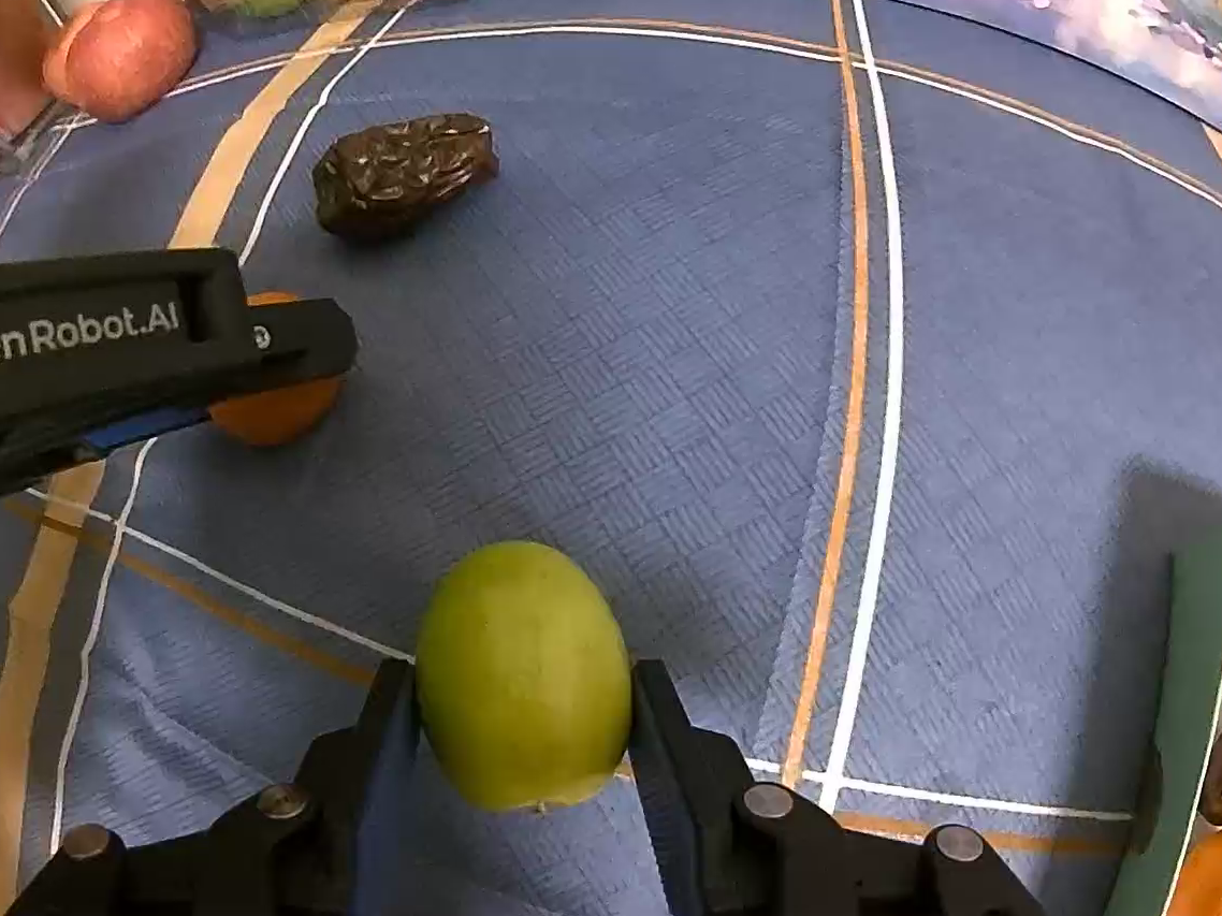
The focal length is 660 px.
In reality, the green fruit is 1.4 inches wide.
